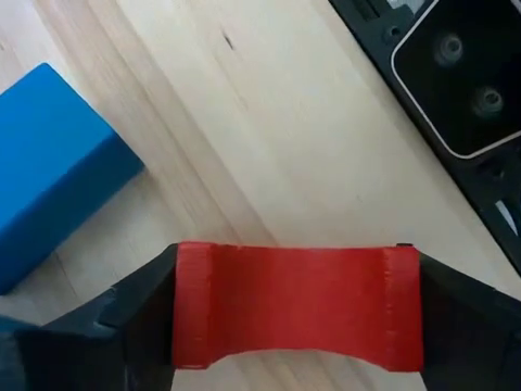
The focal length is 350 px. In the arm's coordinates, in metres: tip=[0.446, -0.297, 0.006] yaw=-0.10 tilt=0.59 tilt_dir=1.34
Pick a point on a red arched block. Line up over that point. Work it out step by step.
Red arched block: pixel (297, 304)
Where the gripper would land: (293, 260)
Offset right in the image ≈ -0.003 m
Offset up in the image ≈ -0.012 m
Image right, in the arm's axes = (cos(yaw), sin(yaw)) = (cos(-0.10), sin(-0.10)) = (0.995, -0.100)
Image up, in the arm's axes = (-sin(yaw), cos(yaw)) = (0.100, 0.995)
Move = offset right × image right + offset up × image up = -0.003 × (0.995, -0.100) + (-0.012) × (0.100, 0.995) = (-0.004, -0.012) m
Goal = tip + move = (0.446, -0.297) + (-0.004, -0.012) = (0.442, -0.309) m
Distance to move = √((-0.004)² + (-0.012)²) = 0.013 m
Already lined up (within 0.02 m)? 0.013 < 0.02, so yes
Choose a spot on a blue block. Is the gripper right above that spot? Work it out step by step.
Blue block: pixel (14, 186)
Where the gripper would land: (293, 260)
Offset right in the image ≈ -0.073 m
Offset up in the image ≈ 0.017 m
Image right, in the arm's axes = (cos(yaw), sin(yaw)) = (cos(-0.10), sin(-0.10)) = (0.995, -0.100)
Image up, in the arm's axes = (-sin(yaw), cos(yaw)) = (0.100, 0.995)
Move = offset right × image right + offset up × image up = -0.073 × (0.995, -0.100) + 0.017 × (0.100, 0.995) = (-0.071, 0.024) m
Goal = tip + move = (0.446, -0.297) + (-0.071, 0.024) = (0.375, -0.273) m
Distance to move = √((-0.071)² + 0.024²) = 0.075 m
Lined up (within 0.02 m)? 0.075 ≥ 0.02, so no
